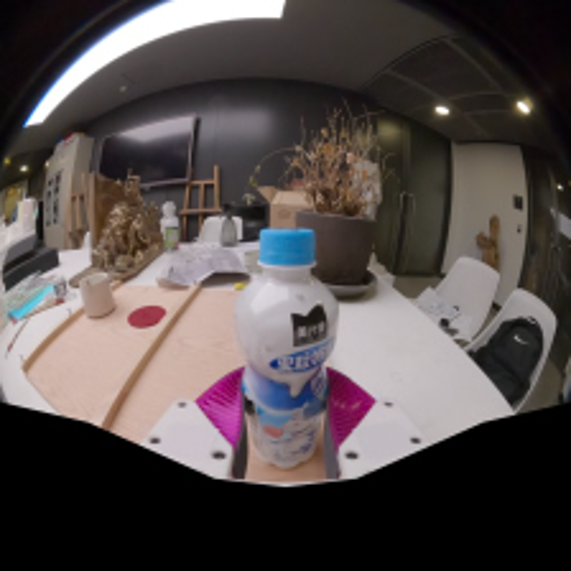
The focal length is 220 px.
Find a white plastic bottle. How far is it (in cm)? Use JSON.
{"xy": [286, 319], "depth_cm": 9.0}
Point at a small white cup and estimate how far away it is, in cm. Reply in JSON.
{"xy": [103, 302], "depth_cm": 35.9}
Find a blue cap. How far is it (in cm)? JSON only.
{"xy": [281, 245], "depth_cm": 9.2}
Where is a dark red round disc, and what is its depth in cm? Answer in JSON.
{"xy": [146, 317], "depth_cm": 39.1}
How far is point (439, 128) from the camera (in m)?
2.282
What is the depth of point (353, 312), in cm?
48.6
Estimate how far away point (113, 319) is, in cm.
36.2
